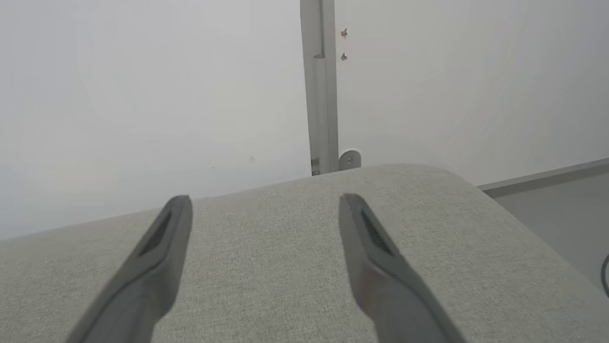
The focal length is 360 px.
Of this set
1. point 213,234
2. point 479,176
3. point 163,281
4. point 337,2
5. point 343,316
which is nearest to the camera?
point 163,281

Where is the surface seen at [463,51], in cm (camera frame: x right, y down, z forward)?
(29.0, -22.1, 68.8)

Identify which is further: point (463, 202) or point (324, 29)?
point (324, 29)

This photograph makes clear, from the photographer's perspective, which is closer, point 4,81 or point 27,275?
point 27,275

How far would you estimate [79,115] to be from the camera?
1.529 feet

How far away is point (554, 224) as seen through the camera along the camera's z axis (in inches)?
33.16

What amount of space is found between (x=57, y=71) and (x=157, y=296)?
1.558 ft

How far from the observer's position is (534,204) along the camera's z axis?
90.1cm

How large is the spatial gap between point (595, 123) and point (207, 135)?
2.889 feet

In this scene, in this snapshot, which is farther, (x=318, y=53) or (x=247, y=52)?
(x=318, y=53)

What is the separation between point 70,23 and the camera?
40.7 cm

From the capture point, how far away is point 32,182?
0.49 meters

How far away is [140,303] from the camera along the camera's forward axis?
7.9 cm

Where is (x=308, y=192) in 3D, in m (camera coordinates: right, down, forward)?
(0.004, 0.023, 0.419)

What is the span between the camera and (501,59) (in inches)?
28.46

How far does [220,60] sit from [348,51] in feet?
0.77

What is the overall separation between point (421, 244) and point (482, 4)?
20.23 inches

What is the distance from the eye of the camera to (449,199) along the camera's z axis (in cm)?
40.7

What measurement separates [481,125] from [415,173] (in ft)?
1.38

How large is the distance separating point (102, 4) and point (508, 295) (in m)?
0.52

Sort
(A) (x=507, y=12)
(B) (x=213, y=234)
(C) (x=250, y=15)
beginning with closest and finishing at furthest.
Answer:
(B) (x=213, y=234), (C) (x=250, y=15), (A) (x=507, y=12)

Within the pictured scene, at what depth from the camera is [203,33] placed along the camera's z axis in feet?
1.54

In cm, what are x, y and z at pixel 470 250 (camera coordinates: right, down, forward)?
(14.2, 6.7, 34.0)
